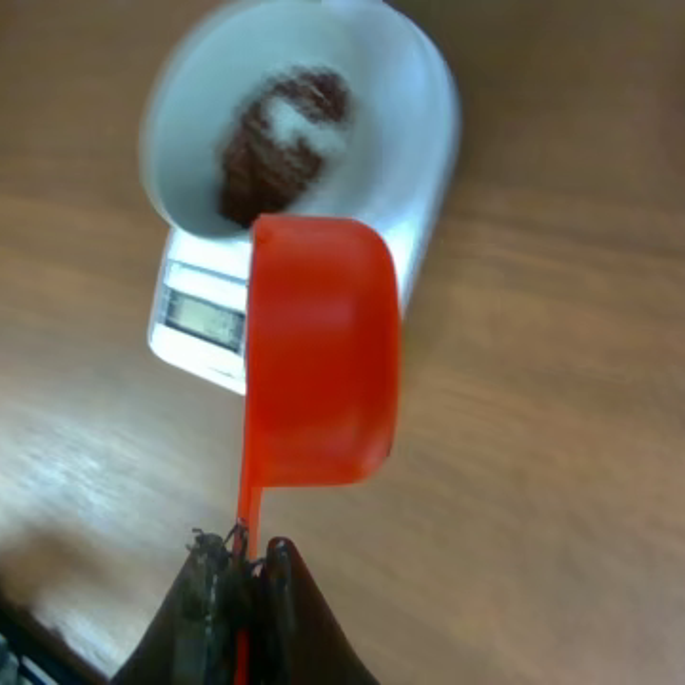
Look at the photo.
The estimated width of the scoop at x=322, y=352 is 24 mm.
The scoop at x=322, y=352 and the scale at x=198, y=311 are 282 mm apart.
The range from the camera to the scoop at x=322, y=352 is 98 mm.
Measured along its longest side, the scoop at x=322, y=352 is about 46 mm.
